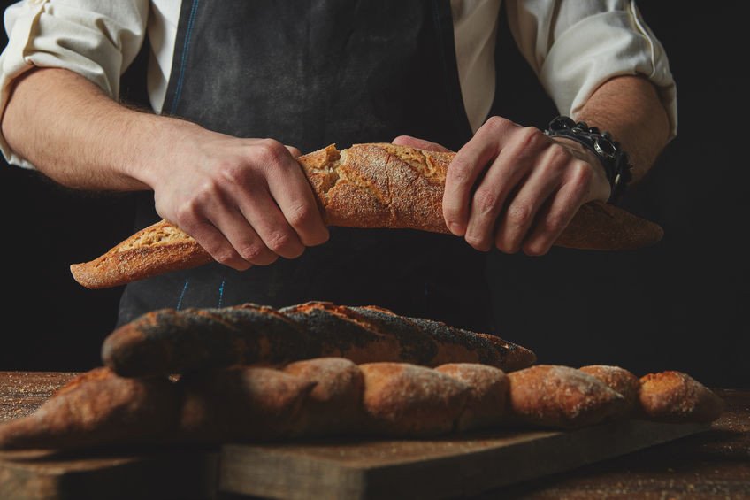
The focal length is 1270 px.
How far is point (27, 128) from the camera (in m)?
0.963
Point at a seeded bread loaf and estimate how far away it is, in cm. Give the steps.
Position in the image: (357, 205)
Edges: (70, 267), (654, 223)
Size in the image = sqrt((654 - 70)^2 + (267 - 223)^2) = 586 px
Actual size ≈ 38.0 cm
Depth = focal length * actual size / size in the image = 1270 * 38.0 / 586 = 82.4 cm
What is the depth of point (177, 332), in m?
0.615
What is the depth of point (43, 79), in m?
0.963
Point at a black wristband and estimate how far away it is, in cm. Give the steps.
Position in the image: (599, 149)
Edges: (558, 116), (629, 181)
Size in the image = sqrt((629 - 558)^2 + (181 - 116)^2) = 96 px
Actual size ≈ 6.5 cm
Depth = focal length * actual size / size in the image = 1270 * 6.5 / 96 = 86.0 cm
